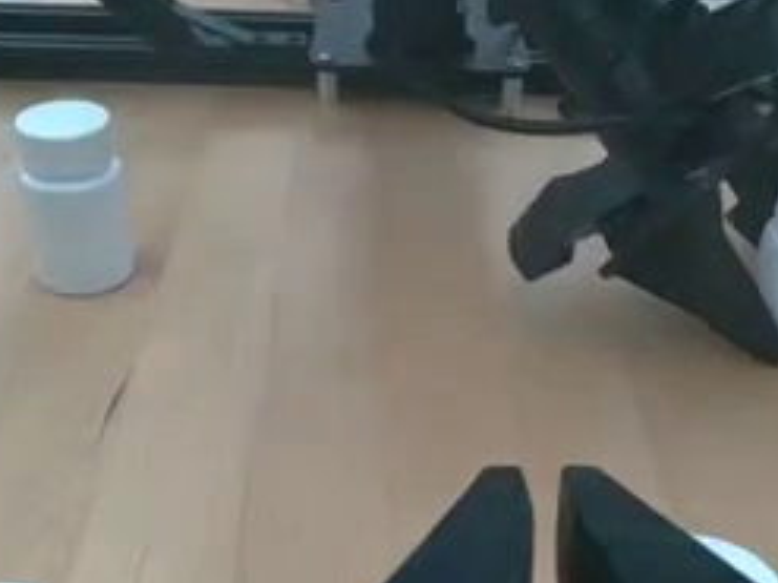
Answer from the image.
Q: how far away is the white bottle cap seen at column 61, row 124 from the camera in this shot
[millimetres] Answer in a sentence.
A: It's about 388 mm away.
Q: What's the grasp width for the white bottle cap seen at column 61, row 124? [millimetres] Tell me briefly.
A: Somewhere near 36 mm.
